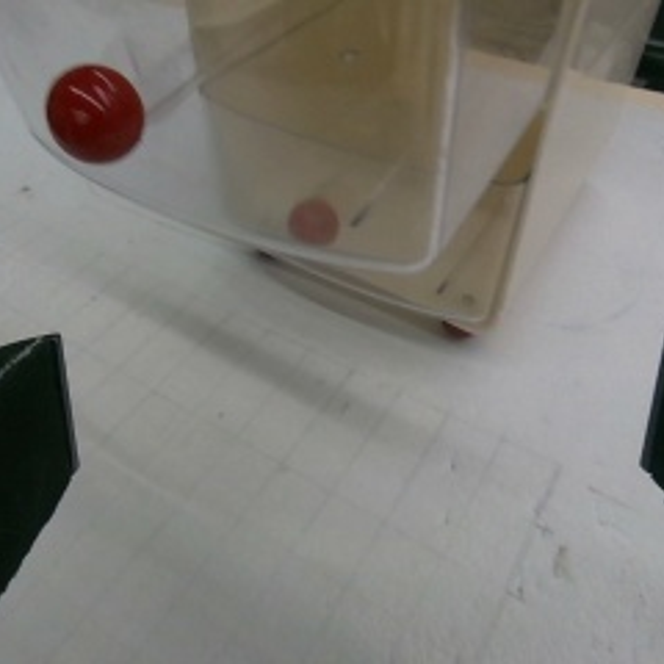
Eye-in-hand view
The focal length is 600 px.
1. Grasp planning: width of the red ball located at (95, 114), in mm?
16 mm
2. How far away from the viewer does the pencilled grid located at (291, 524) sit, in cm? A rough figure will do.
It's roughly 19 cm from the lens.
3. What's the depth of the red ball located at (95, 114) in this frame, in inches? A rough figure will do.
The camera is 4 in from the red ball located at (95, 114).
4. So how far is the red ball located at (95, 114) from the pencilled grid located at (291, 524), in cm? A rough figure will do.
roughly 13 cm
